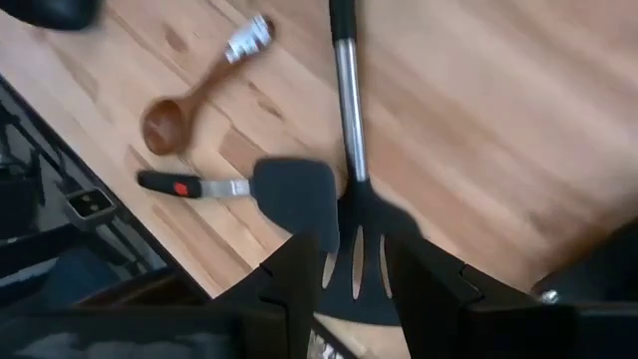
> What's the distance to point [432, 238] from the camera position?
26 cm
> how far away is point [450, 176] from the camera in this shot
24 cm
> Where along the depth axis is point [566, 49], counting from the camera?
19 cm
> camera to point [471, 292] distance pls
6 cm
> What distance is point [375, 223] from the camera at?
27 cm
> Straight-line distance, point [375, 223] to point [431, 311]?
20 cm
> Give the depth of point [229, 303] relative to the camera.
6 cm
